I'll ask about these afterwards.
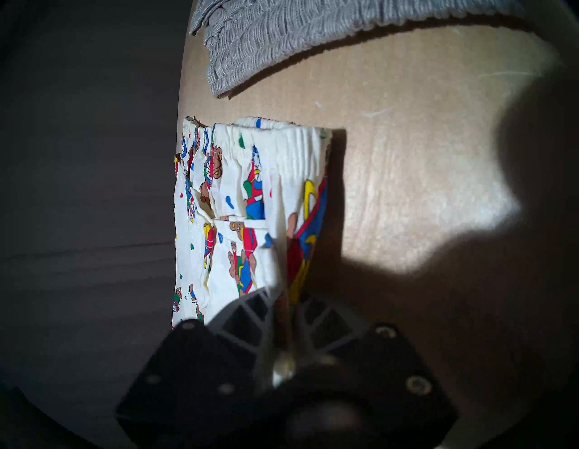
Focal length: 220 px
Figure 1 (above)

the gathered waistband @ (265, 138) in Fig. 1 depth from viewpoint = 9.8 cm
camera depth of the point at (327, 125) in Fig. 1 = 9.2 cm
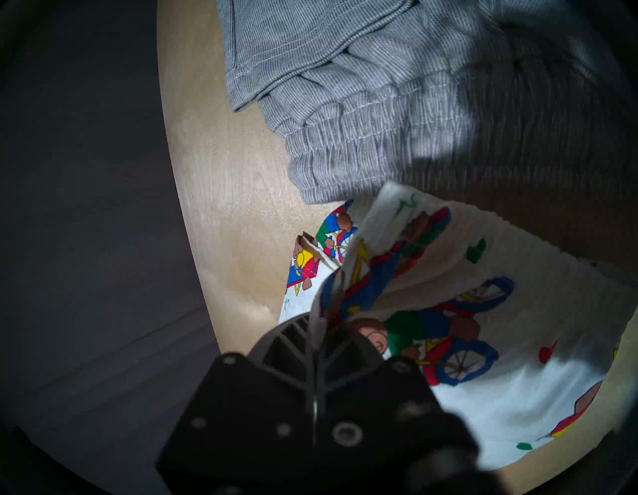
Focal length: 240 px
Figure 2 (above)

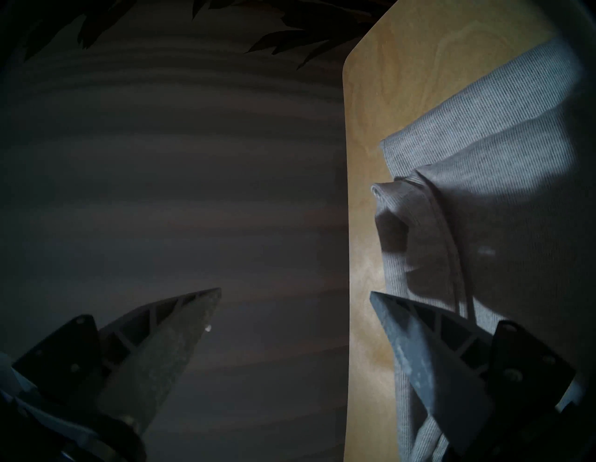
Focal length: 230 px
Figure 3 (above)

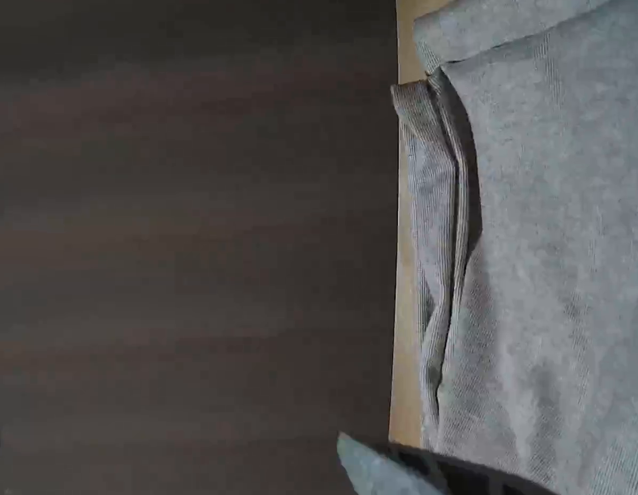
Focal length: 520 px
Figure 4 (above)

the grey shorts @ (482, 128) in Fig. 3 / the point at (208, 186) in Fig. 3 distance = 67.2 cm
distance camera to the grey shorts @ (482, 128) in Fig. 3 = 10.0 cm
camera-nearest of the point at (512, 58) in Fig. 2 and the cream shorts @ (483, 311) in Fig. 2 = the point at (512, 58) in Fig. 2
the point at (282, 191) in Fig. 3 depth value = 73.7 cm
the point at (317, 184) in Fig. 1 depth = 8.7 cm
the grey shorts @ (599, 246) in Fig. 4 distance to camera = 22.5 cm
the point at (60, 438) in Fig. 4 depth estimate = 98.1 cm
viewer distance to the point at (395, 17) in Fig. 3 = 16.1 cm
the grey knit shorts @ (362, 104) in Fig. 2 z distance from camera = 10.5 cm
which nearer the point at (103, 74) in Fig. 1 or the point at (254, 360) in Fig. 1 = the point at (254, 360) in Fig. 1
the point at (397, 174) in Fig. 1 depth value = 7.0 cm
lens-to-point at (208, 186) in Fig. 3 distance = 66.6 cm
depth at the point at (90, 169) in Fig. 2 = 54.0 cm
